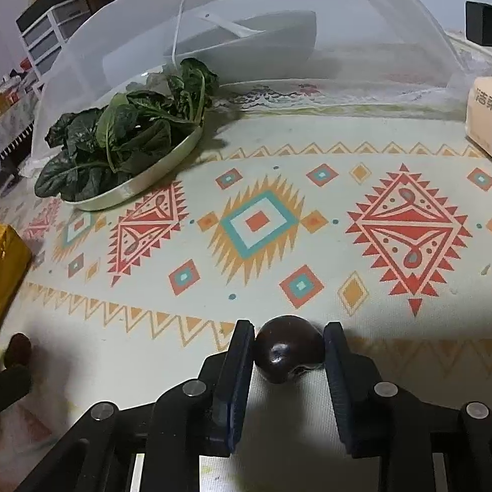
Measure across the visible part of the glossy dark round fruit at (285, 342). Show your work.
Real span ≈ 2.6 cm
Endpoints: (273, 318), (301, 375)
Apparent span = √((301 - 273)² + (375 - 318)²) = 64 px
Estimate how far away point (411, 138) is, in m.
0.217
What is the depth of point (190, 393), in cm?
7.2
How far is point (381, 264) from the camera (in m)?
0.154
